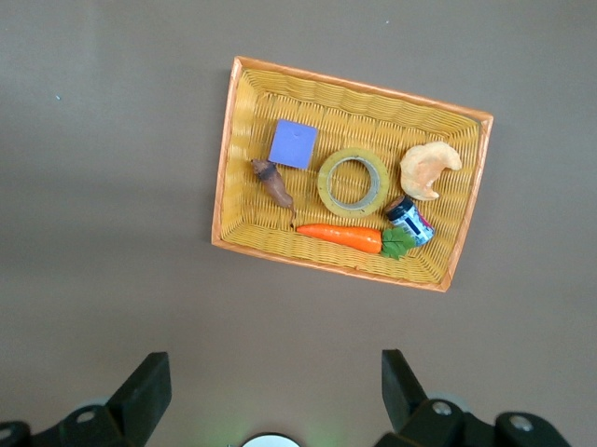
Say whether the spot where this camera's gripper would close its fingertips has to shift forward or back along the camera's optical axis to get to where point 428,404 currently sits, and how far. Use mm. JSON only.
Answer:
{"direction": "back", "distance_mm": 56}

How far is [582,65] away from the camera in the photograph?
22.73 inches

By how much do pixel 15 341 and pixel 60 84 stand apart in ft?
1.540

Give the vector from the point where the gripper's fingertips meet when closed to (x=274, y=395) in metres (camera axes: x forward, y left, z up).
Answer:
(0.522, 0.039, -0.266)

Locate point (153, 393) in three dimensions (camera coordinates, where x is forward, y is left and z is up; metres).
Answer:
(0.133, 0.055, -0.063)

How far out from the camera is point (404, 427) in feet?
0.312

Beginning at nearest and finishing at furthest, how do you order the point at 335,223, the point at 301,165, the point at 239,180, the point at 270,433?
the point at 301,165, the point at 239,180, the point at 335,223, the point at 270,433

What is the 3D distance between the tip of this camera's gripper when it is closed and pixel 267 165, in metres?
0.397

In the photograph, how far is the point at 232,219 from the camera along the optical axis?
58.9 cm

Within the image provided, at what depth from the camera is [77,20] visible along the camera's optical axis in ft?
1.833

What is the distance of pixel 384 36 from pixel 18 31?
57.4 cm

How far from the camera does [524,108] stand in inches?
23.22

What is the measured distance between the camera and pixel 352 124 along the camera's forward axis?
589mm

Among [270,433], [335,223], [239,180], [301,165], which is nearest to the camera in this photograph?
[301,165]

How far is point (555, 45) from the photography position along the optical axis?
1.875 feet

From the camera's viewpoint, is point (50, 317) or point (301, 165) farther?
point (50, 317)

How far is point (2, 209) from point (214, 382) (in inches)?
18.93

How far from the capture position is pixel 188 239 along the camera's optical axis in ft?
2.056

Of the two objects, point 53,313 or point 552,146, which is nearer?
point 552,146

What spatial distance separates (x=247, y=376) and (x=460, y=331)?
0.405 m

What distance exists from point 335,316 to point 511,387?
0.375 meters

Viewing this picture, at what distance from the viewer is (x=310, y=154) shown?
54.0cm

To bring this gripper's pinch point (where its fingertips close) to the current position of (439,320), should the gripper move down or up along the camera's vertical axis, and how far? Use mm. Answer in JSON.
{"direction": "down", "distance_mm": 116}

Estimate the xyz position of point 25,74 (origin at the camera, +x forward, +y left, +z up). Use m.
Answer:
(0.573, 0.440, 0.242)

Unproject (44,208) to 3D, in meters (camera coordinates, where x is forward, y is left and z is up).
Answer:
(0.614, 0.440, 0.029)

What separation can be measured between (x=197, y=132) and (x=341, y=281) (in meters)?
0.355
